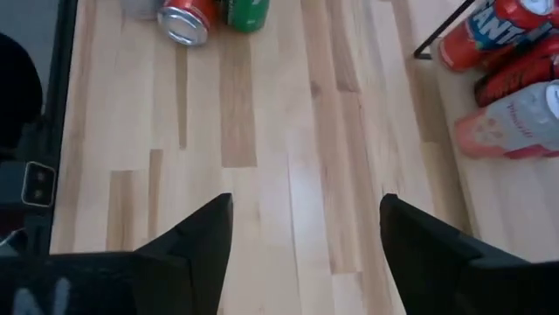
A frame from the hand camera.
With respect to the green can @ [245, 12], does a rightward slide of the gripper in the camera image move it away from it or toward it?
Away from it

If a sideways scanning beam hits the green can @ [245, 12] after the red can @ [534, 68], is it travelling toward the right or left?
Left

